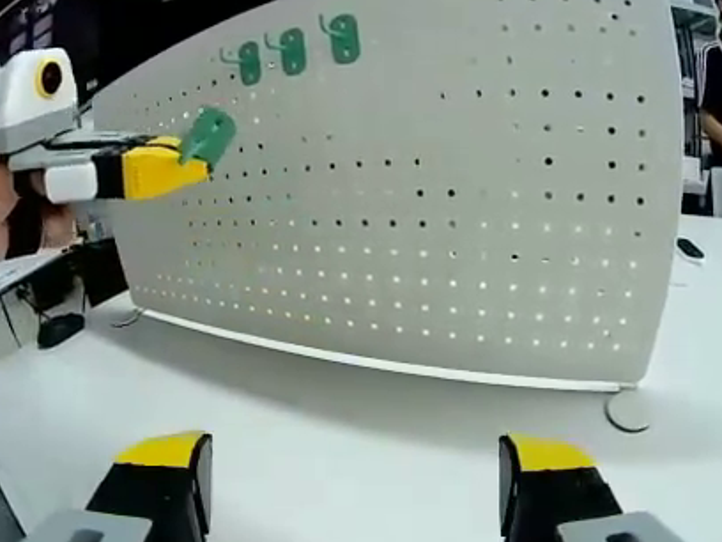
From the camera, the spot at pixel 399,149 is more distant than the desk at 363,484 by 4.9 centimeters.
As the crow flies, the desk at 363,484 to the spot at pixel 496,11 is 36.3 centimeters.
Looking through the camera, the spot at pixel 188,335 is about 47.7 centimeters away.
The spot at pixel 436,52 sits 24.8 centimeters from the camera.
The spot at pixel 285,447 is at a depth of 28.4 centimeters.
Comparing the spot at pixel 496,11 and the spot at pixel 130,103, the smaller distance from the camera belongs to the spot at pixel 496,11.
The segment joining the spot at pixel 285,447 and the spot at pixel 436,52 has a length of 33.9 centimeters.
